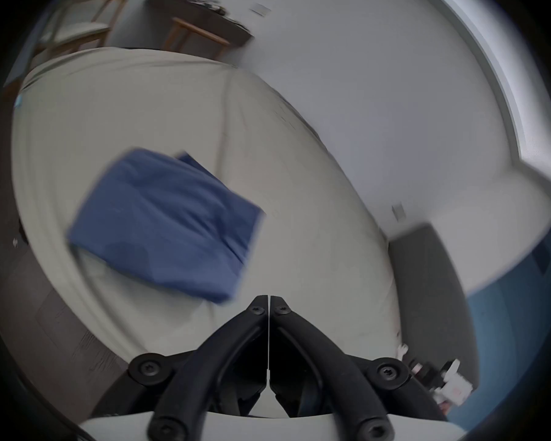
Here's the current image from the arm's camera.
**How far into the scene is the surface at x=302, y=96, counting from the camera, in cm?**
111.4 cm from the camera.

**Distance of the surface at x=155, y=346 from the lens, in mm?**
Somewhere near 144 mm.

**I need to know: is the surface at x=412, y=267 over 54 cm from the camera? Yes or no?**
Yes

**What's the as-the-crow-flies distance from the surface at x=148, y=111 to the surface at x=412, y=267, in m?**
It's about 1.712 m.

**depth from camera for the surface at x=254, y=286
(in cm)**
Around 30.7 cm.

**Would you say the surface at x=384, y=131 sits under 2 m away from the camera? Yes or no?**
Yes

